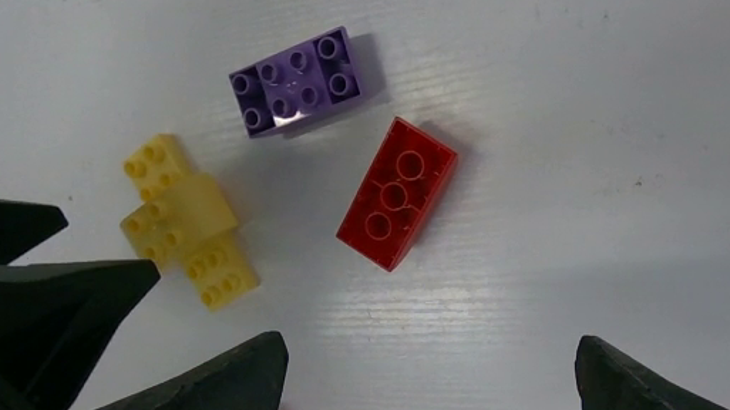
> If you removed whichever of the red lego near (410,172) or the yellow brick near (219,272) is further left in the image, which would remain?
the red lego
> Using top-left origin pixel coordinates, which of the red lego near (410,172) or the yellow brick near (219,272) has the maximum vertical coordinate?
the yellow brick
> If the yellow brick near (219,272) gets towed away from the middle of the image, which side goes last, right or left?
right
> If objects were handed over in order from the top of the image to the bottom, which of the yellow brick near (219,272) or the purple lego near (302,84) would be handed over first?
the purple lego
